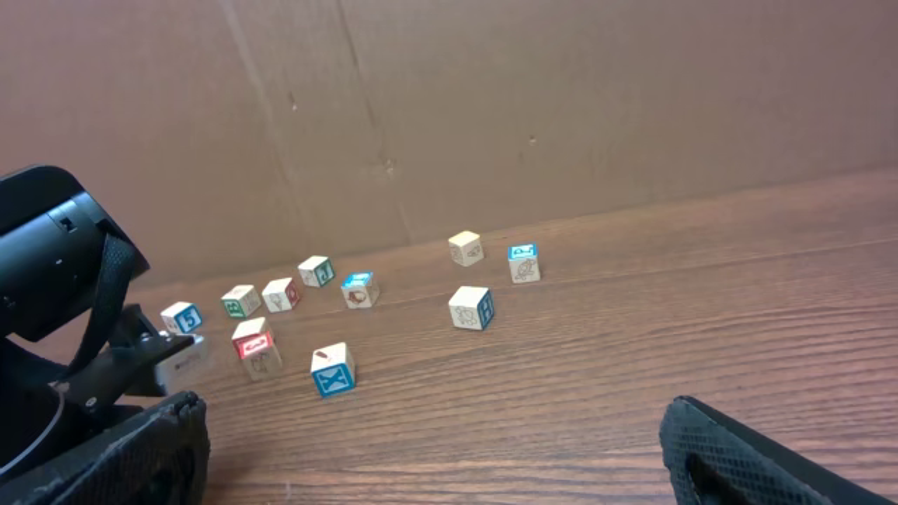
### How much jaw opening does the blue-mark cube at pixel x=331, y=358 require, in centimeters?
3.7 centimeters.

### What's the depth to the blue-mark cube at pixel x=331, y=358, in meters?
0.398 meters.

